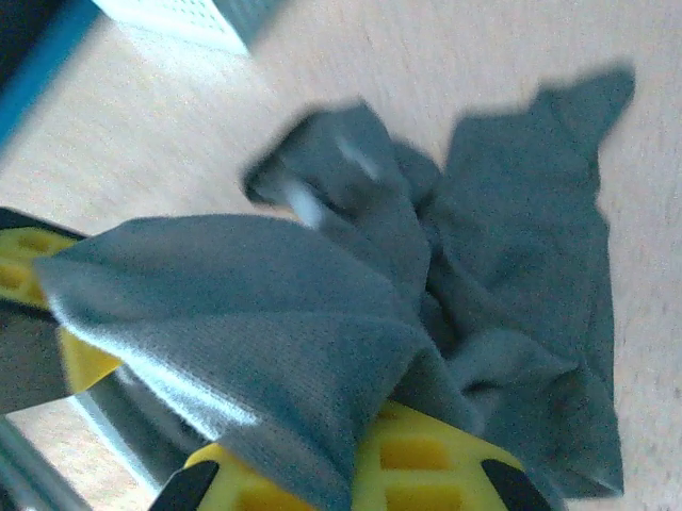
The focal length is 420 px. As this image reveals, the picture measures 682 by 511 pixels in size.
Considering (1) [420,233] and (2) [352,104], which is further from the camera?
(2) [352,104]

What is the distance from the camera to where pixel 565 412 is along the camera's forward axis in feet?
0.799

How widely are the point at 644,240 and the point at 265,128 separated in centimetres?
32.9

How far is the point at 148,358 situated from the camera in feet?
0.233

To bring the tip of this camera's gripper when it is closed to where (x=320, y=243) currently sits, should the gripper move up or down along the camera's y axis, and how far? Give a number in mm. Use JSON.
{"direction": "up", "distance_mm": 39}

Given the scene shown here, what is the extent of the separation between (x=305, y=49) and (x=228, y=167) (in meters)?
0.147

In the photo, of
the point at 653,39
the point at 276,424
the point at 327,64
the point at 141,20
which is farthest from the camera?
the point at 141,20

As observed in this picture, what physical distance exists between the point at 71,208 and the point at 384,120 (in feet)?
1.159

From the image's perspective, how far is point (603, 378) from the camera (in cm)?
25.7

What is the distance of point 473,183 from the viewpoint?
298 mm

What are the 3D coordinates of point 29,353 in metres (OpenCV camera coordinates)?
(-0.102, 0.031, 0.134)

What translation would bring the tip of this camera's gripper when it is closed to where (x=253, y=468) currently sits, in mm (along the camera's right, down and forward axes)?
(-15, -4, -32)

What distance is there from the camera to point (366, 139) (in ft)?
1.059

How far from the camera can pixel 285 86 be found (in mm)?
418

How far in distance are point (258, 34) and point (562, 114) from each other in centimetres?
32.2

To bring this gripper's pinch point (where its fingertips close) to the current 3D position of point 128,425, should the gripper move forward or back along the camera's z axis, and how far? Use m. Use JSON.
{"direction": "forward", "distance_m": 0.077}

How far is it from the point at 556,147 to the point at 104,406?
0.320 meters

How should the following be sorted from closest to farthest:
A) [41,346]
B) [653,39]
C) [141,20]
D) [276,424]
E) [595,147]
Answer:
[276,424]
[41,346]
[595,147]
[653,39]
[141,20]

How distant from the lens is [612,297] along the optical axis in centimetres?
27.4

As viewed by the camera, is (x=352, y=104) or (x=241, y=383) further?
(x=352, y=104)

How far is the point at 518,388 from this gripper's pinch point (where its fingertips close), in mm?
186

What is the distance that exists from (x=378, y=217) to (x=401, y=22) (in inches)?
9.08

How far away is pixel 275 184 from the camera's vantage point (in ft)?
1.190

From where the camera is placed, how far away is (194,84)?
0.459 meters

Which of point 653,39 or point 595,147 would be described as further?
point 653,39

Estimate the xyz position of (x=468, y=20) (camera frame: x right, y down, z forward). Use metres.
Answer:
(0.115, -0.219, 0.377)

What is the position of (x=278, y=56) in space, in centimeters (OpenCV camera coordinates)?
(-6.7, -21.3, 43.4)
